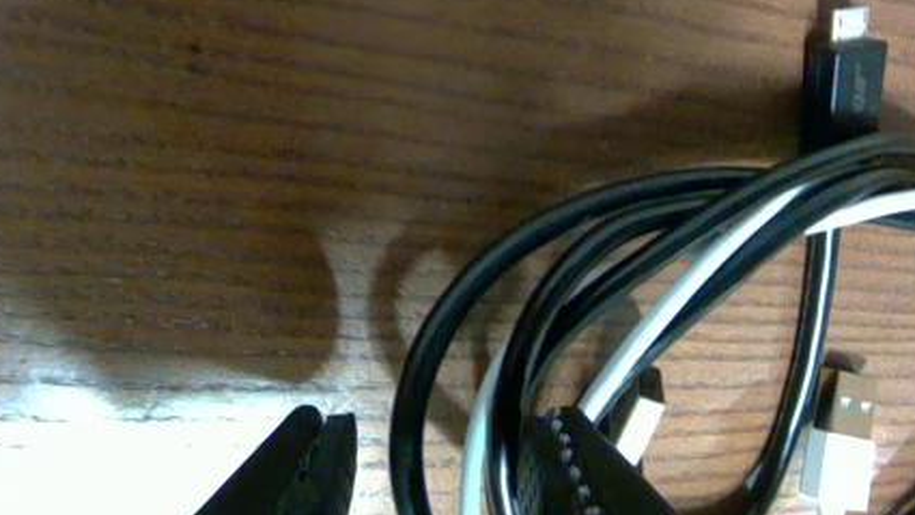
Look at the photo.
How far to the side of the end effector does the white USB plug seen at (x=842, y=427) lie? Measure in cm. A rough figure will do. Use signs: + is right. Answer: 8
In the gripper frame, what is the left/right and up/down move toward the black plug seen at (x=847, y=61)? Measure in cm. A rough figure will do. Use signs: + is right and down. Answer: 7, -4
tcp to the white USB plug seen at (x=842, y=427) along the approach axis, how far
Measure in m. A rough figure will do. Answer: 0.03
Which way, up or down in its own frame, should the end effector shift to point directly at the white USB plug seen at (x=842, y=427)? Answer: down
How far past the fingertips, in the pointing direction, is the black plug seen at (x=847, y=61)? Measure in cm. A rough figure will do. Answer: 4
